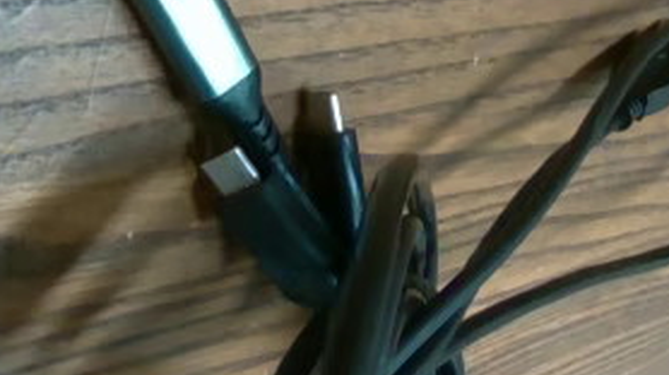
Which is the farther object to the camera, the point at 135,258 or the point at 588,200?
the point at 588,200

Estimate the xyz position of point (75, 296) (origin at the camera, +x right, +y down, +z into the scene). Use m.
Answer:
(-0.041, 0.018, 0.124)

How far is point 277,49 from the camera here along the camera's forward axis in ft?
0.445

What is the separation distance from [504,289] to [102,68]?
0.437 ft

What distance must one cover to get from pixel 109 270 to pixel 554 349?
165 mm

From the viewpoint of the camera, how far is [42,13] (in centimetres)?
10.8

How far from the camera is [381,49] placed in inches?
5.97

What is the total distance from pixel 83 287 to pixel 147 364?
0.022m

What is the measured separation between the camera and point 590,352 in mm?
266

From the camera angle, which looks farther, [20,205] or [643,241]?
[643,241]

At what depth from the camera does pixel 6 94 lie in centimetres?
10.8

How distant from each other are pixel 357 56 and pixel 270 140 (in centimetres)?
2.7

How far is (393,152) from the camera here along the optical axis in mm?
163

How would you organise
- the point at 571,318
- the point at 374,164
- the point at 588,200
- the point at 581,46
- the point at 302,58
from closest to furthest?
1. the point at 302,58
2. the point at 374,164
3. the point at 581,46
4. the point at 588,200
5. the point at 571,318

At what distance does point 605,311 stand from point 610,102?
0.339 feet

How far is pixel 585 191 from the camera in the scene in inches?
8.76

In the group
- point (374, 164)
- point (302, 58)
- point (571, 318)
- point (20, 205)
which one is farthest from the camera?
point (571, 318)

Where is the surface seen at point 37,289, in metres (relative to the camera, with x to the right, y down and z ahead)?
(-0.046, 0.016, 0.120)

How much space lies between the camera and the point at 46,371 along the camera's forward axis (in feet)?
0.411

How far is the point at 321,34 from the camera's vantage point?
0.140 metres

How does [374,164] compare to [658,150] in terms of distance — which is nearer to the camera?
[374,164]

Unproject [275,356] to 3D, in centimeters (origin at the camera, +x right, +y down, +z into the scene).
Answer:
(-1.2, 3.5, 16.0)

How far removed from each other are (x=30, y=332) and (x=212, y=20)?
0.183ft
